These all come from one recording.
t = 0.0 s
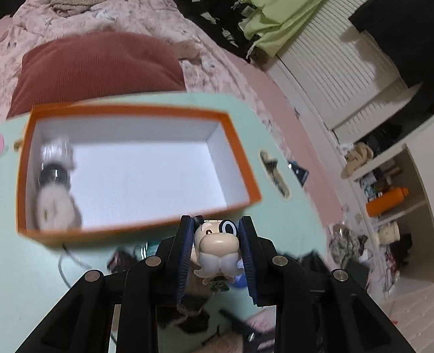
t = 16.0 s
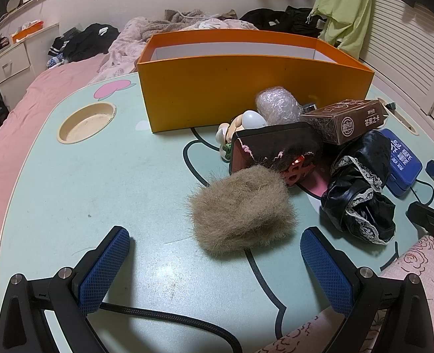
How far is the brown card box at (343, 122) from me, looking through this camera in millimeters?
102mm
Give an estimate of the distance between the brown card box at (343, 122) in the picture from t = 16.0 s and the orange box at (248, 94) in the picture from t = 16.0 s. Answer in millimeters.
79mm
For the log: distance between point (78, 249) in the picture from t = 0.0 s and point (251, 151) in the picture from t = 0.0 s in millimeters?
343mm
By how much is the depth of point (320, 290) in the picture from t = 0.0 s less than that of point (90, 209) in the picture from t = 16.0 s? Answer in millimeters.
61mm
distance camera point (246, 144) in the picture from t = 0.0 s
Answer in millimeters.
401mm
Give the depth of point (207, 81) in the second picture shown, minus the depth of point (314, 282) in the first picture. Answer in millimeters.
76mm
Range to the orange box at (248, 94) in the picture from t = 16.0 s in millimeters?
152mm
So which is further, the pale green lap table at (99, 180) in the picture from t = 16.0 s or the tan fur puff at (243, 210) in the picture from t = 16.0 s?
the pale green lap table
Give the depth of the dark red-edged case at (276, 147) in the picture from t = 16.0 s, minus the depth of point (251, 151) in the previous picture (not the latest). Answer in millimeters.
-290mm
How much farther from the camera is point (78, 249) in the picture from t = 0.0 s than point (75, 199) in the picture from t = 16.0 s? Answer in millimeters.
64mm
